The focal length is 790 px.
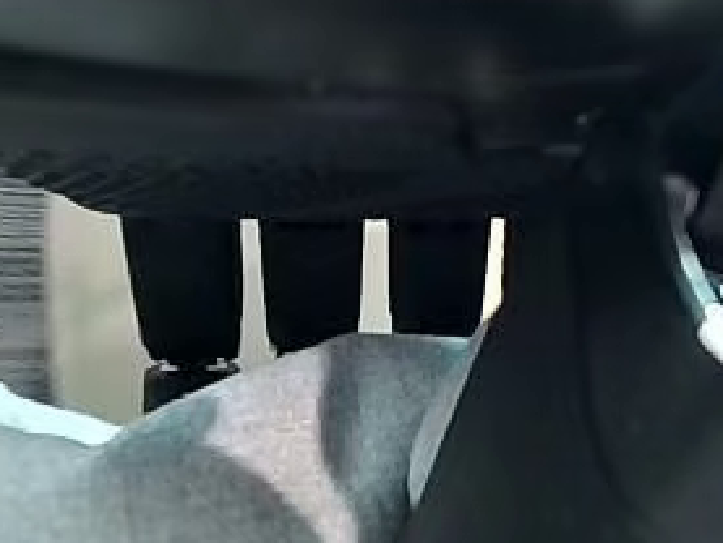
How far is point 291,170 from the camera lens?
0.240ft

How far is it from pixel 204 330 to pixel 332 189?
2.69 inches

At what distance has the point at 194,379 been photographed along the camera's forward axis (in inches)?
5.60

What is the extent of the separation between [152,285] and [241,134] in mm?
72

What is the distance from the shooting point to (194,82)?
58mm

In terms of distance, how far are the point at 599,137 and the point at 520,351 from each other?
0.018 m

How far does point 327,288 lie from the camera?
0.133 m

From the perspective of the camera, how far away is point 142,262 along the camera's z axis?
127 mm

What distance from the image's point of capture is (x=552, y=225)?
6.4cm

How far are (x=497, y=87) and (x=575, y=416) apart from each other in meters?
0.025

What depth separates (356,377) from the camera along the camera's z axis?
0.097 m

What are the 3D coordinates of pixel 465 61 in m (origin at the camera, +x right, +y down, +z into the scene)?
(0.007, -0.015, 0.056)

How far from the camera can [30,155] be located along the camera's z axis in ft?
0.231

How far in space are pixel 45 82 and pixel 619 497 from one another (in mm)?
51

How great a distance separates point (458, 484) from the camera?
0.074 meters

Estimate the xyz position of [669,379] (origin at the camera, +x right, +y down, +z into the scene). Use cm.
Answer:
(2.1, 0.7, 5.2)

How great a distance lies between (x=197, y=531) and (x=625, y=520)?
55 mm

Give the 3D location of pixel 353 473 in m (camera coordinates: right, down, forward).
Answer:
(-0.001, 0.023, 0.090)
